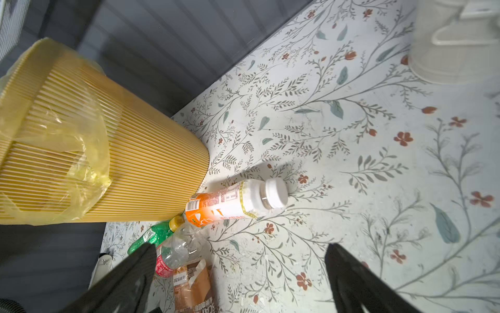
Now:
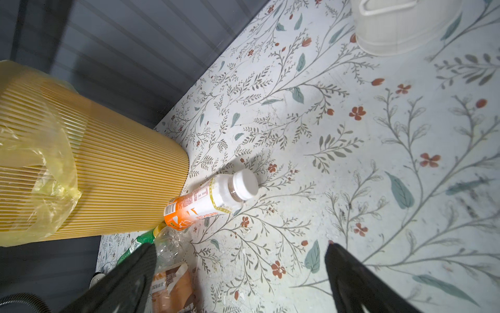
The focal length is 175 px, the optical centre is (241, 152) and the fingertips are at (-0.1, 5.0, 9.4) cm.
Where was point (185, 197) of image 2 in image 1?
[209, 196]
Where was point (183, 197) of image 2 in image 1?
[207, 196]
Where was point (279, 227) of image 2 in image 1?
[307, 239]
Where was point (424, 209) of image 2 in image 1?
[471, 248]
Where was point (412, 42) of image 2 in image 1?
[474, 76]
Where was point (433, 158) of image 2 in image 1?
[485, 198]
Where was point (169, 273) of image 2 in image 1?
[190, 267]
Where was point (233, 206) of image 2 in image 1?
[261, 212]
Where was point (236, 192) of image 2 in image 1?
[268, 200]
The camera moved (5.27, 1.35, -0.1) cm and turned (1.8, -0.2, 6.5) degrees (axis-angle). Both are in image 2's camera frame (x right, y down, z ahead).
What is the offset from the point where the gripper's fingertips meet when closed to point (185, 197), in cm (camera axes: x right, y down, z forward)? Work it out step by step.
Match in image 1: (209, 196)
Lens distortion: small
Without the rotation = (209, 196) rotated by (-1.8, 0.2, -6.5) degrees = (215, 205)
Disparity in x = 215 − 185 = 30 px
Pixels from centre = 215 − 241 = -26 px
Depth = (focal length × move right − pixels from centre × move ahead) / disparity = (175 × 5.27 − (-26) × (-0.1)) / 30 = (922.25 − 2.6) / 30 = 919.65 / 30 = 30.7 cm
Right of the camera ≈ -9.8 cm
Down from the camera ≈ 7.3 cm
From the fingertips = (right, down, depth) − fingertips = (-9.8, 7.3, 30.7) − (-0.1, 5.0, 9.4) = (-9.7, 2.3, 21.3) cm
Between the fingers? no
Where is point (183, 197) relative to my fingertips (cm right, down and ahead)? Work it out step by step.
Match in image 1: (207, 196)
Lens distortion: small
Without the rotation = (207, 196) rotated by (-1.8, 0.2, -6.5) degrees = (213, 205)
Disparity in x = 213 − 183 = 30 px
Pixels from centre = 213 − 241 = -28 px
Depth = (focal length × move right − pixels from centre × move ahead) / disparity = (175 × 5.27 − (-28) × (-0.1)) / 30 = (922.25 − 2.8) / 30 = 919.45 / 30 = 30.6 cm
Right of the camera ≈ -10.1 cm
Down from the camera ≈ 7.4 cm
From the fingertips = (right, down, depth) − fingertips = (-10.1, 7.4, 30.6) − (-0.1, 5.0, 9.4) = (-10.0, 2.4, 21.2) cm
Between the fingers? no
